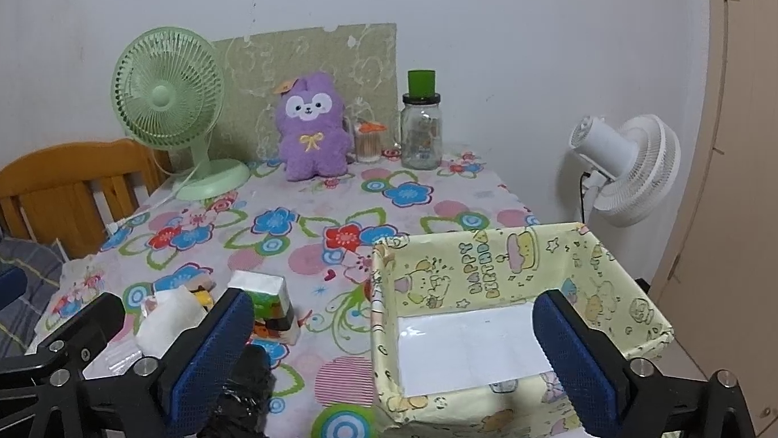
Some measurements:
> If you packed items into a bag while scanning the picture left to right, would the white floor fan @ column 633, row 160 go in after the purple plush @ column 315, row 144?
yes
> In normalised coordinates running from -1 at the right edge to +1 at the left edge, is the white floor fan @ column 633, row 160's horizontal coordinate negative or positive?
negative
